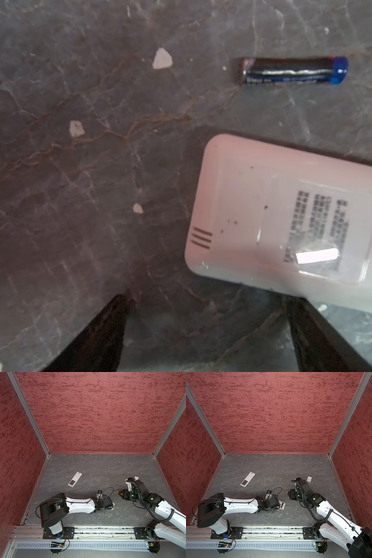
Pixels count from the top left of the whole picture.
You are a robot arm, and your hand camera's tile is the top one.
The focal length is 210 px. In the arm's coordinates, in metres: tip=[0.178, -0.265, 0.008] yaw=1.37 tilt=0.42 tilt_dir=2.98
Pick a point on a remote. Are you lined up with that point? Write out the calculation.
Remote: at (330, 231)
Going straight down, the gripper lands at: (205, 300)
Offset right in the image ~ 0.048 m
Offset up in the image ~ 0.034 m
Image right, in the arm's axes = (cos(yaw), sin(yaw)) = (cos(1.37), sin(1.37)) = (0.199, 0.980)
Image up, in the arm's axes = (-sin(yaw), cos(yaw)) = (-0.980, 0.199)
Move = offset right * image right + offset up * image up = 0.048 * (0.199, 0.980) + 0.034 * (-0.980, 0.199) = (-0.024, 0.054) m
New position = tip + move = (0.178, -0.265) + (-0.024, 0.054) = (0.154, -0.211) m
Distance to move = sqrt((-0.024)**2 + 0.054**2) = 0.059 m
Lined up (within 0.02 m)? 0.059 >= 0.02, so no
